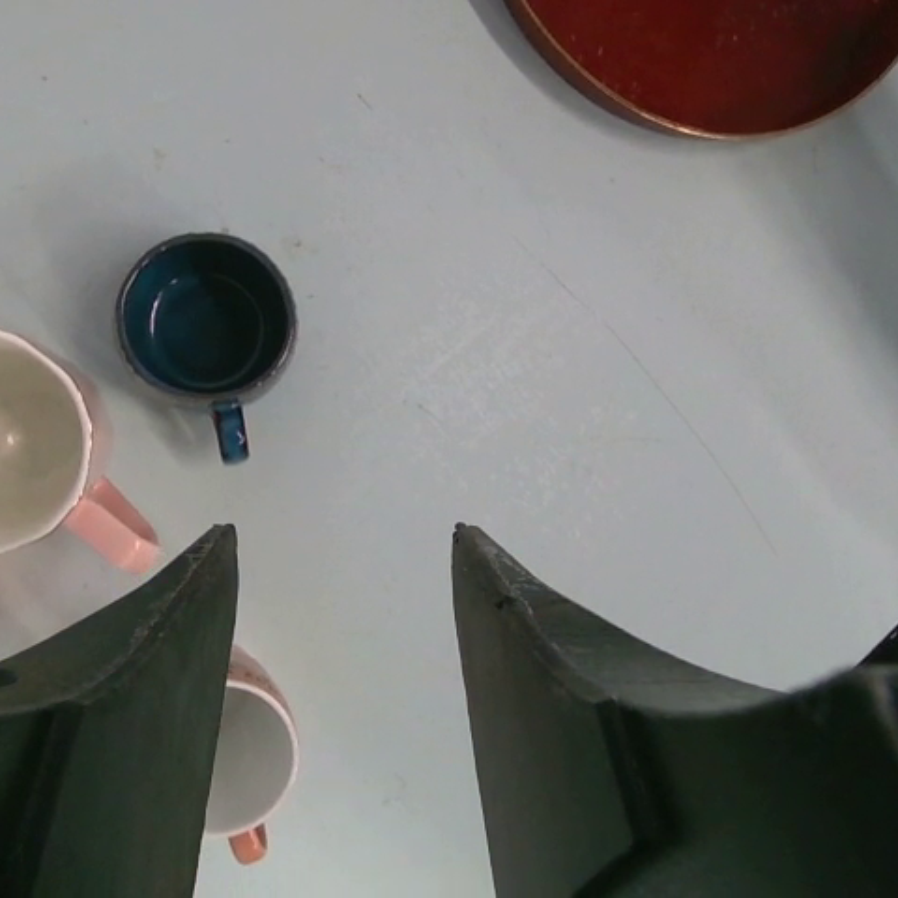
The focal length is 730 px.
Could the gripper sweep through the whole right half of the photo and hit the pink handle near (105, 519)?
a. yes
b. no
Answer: b
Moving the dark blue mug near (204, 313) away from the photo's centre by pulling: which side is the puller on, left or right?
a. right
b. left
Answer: b
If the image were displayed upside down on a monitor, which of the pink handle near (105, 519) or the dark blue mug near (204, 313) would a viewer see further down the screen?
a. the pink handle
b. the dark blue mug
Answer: b
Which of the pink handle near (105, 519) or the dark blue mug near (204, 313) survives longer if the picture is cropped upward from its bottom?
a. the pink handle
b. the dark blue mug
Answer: b
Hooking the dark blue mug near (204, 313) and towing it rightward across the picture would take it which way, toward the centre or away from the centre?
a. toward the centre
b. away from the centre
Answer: a
